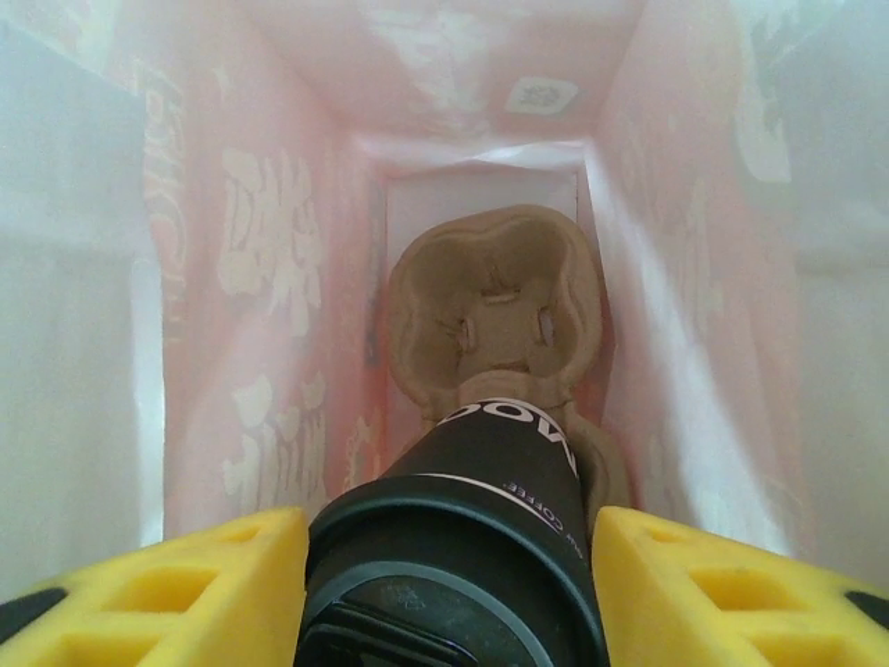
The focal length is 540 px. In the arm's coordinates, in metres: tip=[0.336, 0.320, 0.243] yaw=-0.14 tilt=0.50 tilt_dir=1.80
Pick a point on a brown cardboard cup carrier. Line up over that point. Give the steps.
Brown cardboard cup carrier: at (493, 299)
Where the gripper would land: (523, 402)
Offset right in the image ≈ -0.015 m
Offset up in the image ≈ 0.053 m
Image right, in the arm's axes = (cos(yaw), sin(yaw)) = (cos(-0.14), sin(-0.14)) = (0.990, -0.140)
Image up, in the arm's axes = (-sin(yaw), cos(yaw)) = (0.140, 0.990)
Move = offset right · image right + offset up · image up = -0.015 · (0.990, -0.140) + 0.053 · (0.140, 0.990) = (-0.007, 0.055) m
Goal = tip + move = (0.336, 0.320) + (-0.007, 0.055) = (0.329, 0.375) m
Distance to move = √((-0.007)² + 0.055²) = 0.055 m
Lined up before moving (within 0.02 m)? 0.055 ≥ 0.02, so no
